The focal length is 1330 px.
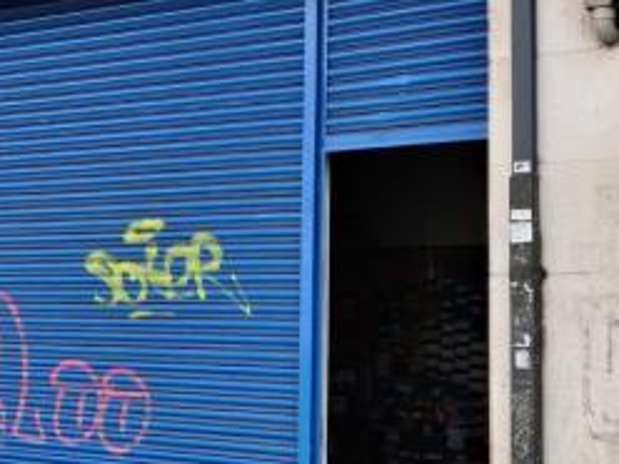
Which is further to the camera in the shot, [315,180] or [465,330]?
[465,330]

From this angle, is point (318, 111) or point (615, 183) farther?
point (318, 111)

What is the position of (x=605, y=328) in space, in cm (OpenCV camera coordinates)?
(114, 37, 531)

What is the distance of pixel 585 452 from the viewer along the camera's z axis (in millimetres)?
5306

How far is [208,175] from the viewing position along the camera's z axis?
6.92 m

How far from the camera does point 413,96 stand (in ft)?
20.6

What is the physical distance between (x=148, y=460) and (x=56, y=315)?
3.32 feet

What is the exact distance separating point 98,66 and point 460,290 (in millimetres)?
5946

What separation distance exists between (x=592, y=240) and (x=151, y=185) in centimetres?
264

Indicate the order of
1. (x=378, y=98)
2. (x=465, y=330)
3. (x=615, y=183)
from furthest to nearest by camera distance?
(x=465, y=330)
(x=378, y=98)
(x=615, y=183)

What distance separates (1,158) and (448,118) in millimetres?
2907

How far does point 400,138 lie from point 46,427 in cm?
268

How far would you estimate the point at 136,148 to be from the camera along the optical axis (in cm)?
718

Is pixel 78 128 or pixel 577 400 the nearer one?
pixel 577 400

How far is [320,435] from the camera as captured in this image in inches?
255

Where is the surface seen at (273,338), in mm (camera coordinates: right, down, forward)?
(-182, 527, 6640)

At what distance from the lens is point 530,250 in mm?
5446

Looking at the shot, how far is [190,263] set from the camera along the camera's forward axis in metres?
6.93

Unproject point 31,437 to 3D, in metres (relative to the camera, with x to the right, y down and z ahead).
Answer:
(-1.57, 1.17, 7.44)

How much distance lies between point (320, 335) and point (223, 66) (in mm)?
1513

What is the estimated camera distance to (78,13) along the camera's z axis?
7.47m

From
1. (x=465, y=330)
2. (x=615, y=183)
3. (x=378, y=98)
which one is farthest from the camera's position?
(x=465, y=330)

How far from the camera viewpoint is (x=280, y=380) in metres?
6.60
